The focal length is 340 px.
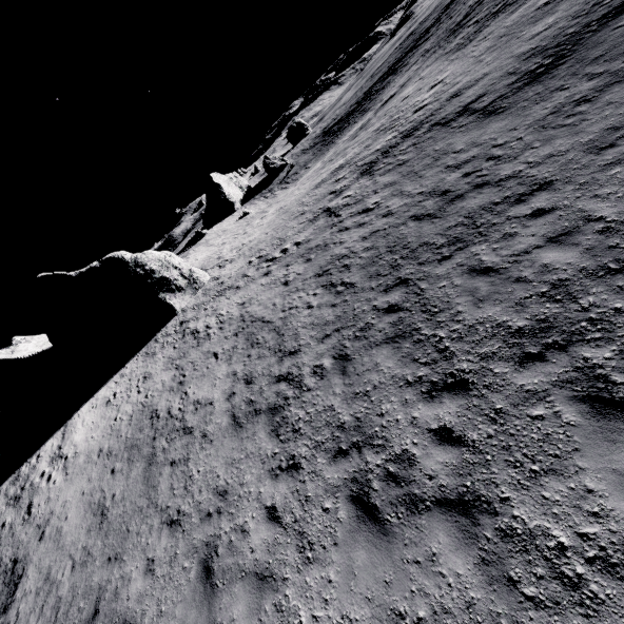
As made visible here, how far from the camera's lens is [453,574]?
14.9ft

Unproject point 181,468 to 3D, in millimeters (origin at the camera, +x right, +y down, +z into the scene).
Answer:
(-4158, 4992, 10638)

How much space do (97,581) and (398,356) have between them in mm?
10521

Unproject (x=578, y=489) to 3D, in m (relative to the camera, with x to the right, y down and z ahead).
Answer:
(3.41, 2.28, 4.30)

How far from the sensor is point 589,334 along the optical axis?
550cm

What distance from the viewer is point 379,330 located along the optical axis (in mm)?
9099

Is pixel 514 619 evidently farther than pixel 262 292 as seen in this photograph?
No

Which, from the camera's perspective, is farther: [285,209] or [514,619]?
[285,209]

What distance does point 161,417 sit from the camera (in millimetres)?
13994

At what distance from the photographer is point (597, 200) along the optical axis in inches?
281

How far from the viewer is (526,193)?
880 centimetres

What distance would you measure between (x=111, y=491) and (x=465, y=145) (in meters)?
18.6

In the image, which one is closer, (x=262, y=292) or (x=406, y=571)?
(x=406, y=571)

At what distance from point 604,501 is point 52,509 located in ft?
60.8

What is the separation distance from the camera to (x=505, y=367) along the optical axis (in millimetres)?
6065

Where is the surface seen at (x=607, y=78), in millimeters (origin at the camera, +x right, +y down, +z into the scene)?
(8232, -6503, 9579)

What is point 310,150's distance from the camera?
5998 centimetres

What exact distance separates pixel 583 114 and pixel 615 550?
34.6 feet

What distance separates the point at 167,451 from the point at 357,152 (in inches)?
911

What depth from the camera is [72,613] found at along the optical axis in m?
9.05

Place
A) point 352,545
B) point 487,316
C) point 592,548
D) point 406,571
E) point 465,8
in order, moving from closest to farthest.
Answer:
point 592,548
point 406,571
point 352,545
point 487,316
point 465,8

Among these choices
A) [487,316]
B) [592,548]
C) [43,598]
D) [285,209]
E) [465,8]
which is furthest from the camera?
[465,8]

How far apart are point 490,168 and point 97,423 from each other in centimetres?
2109
